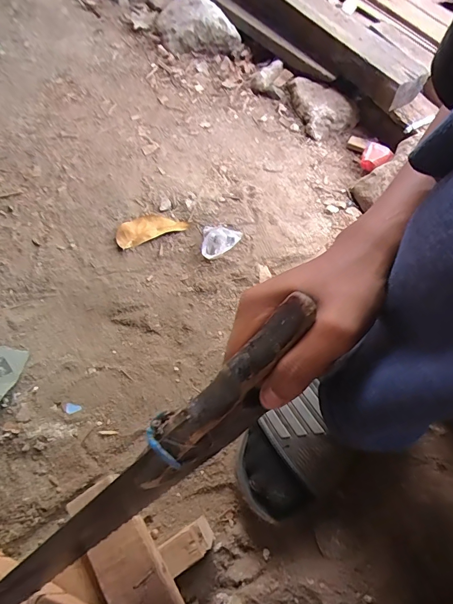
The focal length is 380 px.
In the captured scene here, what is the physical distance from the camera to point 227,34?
2.399ft

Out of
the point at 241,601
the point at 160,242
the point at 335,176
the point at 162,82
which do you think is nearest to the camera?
the point at 241,601

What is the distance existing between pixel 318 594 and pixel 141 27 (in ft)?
3.241

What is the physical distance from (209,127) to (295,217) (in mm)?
247

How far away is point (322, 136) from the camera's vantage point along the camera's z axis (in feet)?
2.165

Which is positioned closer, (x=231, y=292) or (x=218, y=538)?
(x=218, y=538)

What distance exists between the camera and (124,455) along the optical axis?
0.432 meters

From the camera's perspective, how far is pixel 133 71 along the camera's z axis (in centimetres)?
73.4

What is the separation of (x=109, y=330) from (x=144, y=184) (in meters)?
0.255

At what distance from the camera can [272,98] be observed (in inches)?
27.13

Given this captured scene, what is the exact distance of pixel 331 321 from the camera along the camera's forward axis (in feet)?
0.640

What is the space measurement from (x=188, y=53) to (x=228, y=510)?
0.788 meters

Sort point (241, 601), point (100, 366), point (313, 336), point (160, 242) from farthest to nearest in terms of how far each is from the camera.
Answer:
point (160, 242) → point (100, 366) → point (241, 601) → point (313, 336)

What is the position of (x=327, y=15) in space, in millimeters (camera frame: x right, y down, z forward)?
(180, -509, 667)

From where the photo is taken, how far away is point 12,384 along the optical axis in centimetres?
47.1

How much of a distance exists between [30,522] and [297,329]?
0.392 meters

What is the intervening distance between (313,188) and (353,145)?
0.414 feet

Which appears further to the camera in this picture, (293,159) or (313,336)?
(293,159)

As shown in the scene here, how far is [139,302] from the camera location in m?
0.513

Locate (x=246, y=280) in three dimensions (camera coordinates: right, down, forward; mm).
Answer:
(28, -30, 524)

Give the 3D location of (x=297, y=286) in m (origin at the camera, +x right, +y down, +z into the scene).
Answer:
(0.040, -0.009, 0.211)

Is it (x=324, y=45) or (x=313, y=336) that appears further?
(x=324, y=45)

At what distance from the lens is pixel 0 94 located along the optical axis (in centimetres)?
69.2
